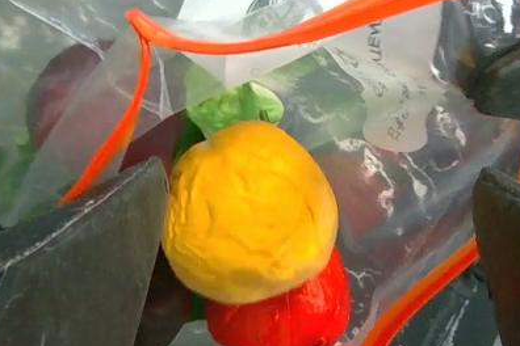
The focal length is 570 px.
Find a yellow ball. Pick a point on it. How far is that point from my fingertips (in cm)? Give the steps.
Where the fingertips would meet: pixel (315, 176), depth ≈ 14.9 cm
Yellow ball: pixel (250, 220), depth ≈ 17.1 cm
Ahead = object depth − fingertip depth = 17.1 − 14.9 = 2.2 cm
Right of the fingertips ≈ -2.0 cm
Down from the fingertips ≈ 1.6 cm
Distance = √(ahead² + right² + down²) = √(2.2² + (-2.0)² + 1.6²) = 3.4 cm
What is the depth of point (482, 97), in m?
0.129
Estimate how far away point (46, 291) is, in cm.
8.7
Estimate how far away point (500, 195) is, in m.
0.123
